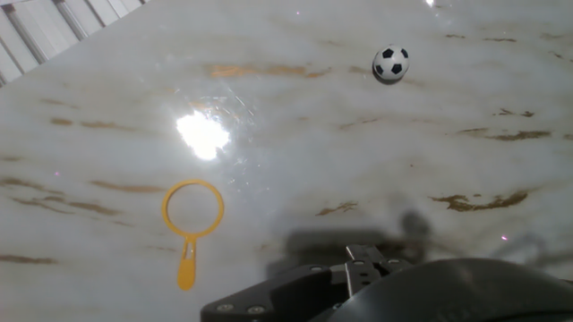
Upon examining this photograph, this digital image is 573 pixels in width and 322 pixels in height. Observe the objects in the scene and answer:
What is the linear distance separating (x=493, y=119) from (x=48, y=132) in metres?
0.46

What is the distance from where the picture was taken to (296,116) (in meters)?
0.43

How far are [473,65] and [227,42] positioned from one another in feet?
0.88

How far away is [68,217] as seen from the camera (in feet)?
1.31

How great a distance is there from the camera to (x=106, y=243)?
0.40 metres

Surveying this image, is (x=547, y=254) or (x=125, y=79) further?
(x=547, y=254)

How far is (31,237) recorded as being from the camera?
397 millimetres

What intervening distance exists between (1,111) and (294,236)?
31.4 centimetres

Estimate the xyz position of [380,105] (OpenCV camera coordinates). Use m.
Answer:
(0.094, -0.061, 0.436)

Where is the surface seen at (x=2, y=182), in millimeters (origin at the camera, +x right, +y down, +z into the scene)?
(-283, 19, 395)

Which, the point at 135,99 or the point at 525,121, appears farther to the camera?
the point at 525,121

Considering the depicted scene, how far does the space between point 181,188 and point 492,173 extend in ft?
1.10

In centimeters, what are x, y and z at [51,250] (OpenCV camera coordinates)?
(-23.6, 8.7, 39.8)

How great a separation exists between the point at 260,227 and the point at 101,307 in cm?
17.3

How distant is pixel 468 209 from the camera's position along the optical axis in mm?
443

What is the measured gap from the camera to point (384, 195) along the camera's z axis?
0.43m

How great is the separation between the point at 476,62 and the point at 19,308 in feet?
1.76

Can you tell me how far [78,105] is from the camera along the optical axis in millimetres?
403

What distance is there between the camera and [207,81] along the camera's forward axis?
1.371ft

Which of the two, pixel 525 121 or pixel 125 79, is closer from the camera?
pixel 125 79

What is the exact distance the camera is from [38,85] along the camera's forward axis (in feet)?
1.31
